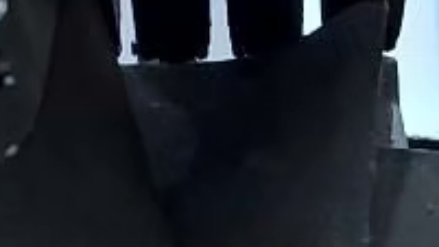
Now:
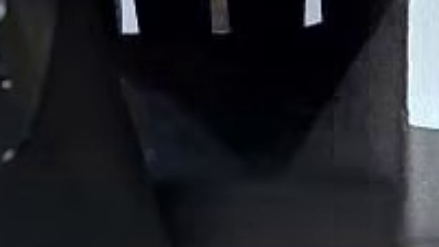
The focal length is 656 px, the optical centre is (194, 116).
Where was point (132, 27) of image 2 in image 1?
out of view
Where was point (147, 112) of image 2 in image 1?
on the gripper
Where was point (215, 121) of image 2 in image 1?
moved
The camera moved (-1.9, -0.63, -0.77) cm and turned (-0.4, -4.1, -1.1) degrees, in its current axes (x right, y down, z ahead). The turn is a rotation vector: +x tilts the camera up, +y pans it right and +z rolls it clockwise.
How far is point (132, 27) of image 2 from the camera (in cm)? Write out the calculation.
In image 1: out of view, so can't triangulate
Depth by eye ≈ 11.0 cm
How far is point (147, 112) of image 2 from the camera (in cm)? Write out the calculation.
In image 1: it moves with the camera, so can't triangulate
Depth by eye ≈ 9.4 cm
